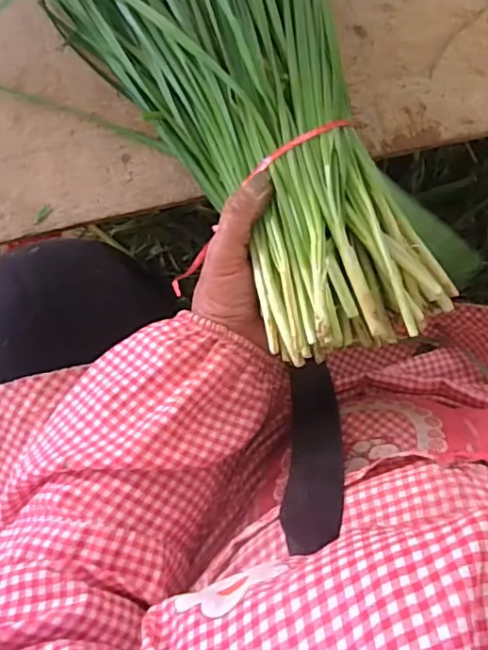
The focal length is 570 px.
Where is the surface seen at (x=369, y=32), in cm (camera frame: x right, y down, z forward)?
(9.5, -22.0, 40.8)

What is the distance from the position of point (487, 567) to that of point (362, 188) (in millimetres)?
210

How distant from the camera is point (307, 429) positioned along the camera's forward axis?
13.52 inches

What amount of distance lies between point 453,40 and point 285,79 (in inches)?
6.64

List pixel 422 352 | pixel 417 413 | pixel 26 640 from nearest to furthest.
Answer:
pixel 26 640, pixel 417 413, pixel 422 352

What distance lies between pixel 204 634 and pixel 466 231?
54.5 centimetres

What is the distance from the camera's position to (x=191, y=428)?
32.3 centimetres

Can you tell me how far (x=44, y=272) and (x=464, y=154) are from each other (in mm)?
491

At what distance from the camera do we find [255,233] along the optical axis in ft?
1.09

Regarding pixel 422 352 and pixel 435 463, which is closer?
pixel 435 463

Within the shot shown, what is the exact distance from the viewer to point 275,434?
397 millimetres

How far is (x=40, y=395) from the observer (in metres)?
0.34

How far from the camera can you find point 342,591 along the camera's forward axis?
0.19m

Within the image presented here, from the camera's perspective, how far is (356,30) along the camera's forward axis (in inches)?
16.09

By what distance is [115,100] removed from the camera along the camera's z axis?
16.22 inches

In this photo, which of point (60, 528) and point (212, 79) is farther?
point (212, 79)

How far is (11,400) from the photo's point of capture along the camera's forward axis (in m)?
0.35

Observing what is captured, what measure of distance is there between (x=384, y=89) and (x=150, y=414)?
287mm

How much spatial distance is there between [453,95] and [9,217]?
337 millimetres

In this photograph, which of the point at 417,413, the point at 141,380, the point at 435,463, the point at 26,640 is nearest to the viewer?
the point at 26,640

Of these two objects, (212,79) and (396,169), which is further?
(396,169)

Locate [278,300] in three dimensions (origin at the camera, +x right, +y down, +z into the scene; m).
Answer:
(0.020, -0.015, 0.320)

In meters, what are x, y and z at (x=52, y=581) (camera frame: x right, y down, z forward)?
(-0.088, 0.118, 0.277)
